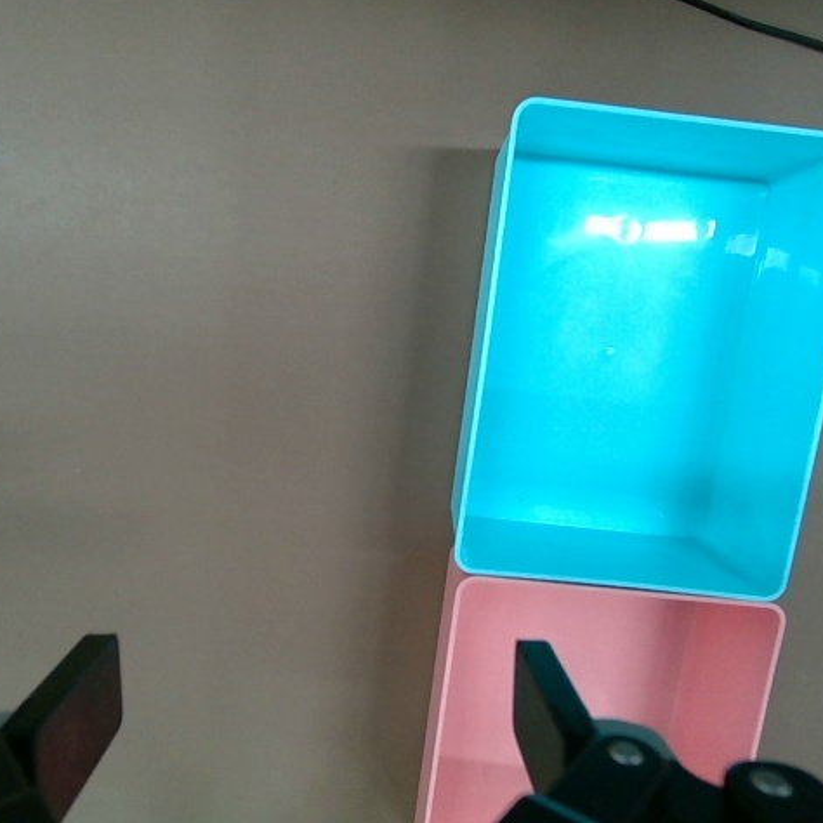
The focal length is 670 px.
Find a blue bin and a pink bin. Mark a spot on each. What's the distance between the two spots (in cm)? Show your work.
Blue bin: at (669, 266), depth: about 54.1 cm
Pink bin: at (681, 665), depth: about 59.3 cm
Difference across the image: about 34.6 cm
Depth difference = 59.3 - 54.1 = 5.2 cm
Total distance = sqrt(difference across the image^2 + depth difference^2) = sqrt(34.6^2 + 5.2^2) = 35.0 cm
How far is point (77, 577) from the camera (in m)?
0.581
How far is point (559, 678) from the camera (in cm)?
12.9
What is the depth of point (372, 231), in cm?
53.4
